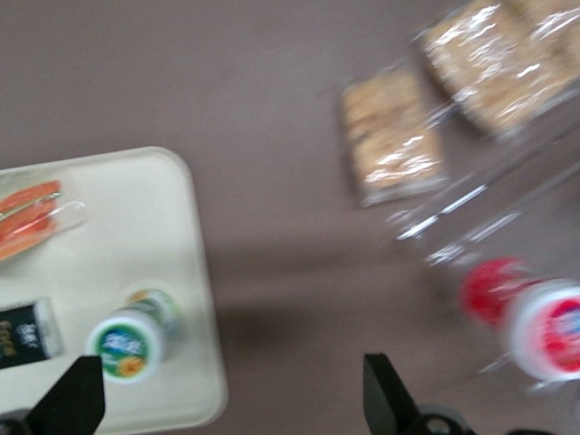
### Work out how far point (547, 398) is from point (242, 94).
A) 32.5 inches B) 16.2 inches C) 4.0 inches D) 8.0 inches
B

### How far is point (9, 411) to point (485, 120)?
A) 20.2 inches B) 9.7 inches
A

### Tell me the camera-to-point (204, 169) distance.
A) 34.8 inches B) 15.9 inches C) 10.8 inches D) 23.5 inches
B

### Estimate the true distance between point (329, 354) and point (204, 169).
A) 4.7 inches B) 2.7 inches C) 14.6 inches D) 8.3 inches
D

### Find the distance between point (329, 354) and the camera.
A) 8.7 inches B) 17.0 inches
B

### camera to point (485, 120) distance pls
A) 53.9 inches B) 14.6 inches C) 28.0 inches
B

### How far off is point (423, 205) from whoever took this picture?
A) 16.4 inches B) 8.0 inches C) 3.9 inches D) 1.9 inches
A

